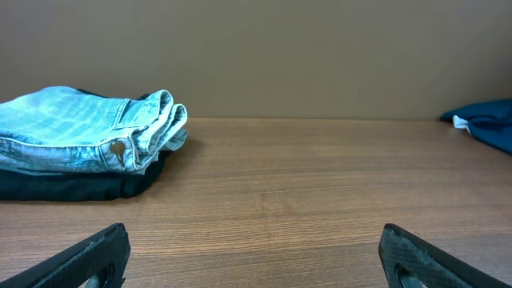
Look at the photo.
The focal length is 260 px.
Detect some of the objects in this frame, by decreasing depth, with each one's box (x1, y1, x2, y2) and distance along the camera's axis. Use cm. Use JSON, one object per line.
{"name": "dark blue cloth", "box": [441, 99, 512, 154], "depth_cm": 63.0}
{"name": "light blue denim jeans", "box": [0, 86, 187, 174], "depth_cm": 38.4}
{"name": "black folded cloth", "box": [0, 151, 170, 202], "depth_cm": 33.1}

